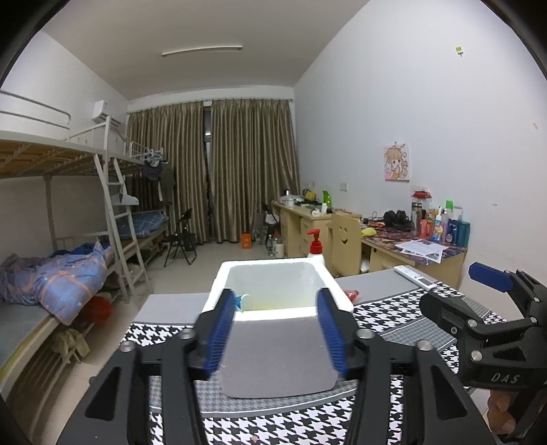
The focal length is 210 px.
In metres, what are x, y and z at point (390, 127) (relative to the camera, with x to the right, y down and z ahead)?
(0.985, -0.946, 1.428)

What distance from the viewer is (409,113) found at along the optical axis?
1.171 m

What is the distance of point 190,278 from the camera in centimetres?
240.1

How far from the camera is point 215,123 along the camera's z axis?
3385 millimetres

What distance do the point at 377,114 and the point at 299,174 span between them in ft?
7.954

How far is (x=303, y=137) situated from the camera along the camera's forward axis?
135.35 inches

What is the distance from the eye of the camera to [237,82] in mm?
3211

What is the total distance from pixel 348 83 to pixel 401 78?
2.923 feet

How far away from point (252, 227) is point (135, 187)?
2.453 meters

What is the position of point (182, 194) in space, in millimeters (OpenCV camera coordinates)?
(-1717, -805, 3561)

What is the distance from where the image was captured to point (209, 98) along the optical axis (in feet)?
10.712

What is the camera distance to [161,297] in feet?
1.778

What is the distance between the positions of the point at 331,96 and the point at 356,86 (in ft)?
1.990

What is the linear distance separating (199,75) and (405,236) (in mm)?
3897

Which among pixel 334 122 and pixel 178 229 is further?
pixel 178 229

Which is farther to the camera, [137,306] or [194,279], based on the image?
[194,279]

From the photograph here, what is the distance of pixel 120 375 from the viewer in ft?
0.161

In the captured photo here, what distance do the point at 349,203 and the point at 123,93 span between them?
4.456 m

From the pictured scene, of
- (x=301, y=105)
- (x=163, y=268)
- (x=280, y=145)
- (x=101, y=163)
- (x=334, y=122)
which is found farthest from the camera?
(x=280, y=145)

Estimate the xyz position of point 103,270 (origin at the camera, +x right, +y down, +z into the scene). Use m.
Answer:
(-1.229, 0.232, 1.119)

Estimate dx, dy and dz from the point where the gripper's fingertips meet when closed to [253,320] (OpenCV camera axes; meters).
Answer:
(-0.022, 0.051, 0.079)

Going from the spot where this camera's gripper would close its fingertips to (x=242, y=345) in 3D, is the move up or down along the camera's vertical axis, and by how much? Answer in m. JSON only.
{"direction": "down", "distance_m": 0.088}

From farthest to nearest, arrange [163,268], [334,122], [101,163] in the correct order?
1. [163,268]
2. [334,122]
3. [101,163]

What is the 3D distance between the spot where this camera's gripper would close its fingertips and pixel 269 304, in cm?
26.5

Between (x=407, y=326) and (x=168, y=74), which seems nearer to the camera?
(x=407, y=326)

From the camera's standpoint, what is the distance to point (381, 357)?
2.48 inches

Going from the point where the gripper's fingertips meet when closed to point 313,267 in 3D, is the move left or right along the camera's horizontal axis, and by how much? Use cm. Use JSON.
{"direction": "right", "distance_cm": 6.6}
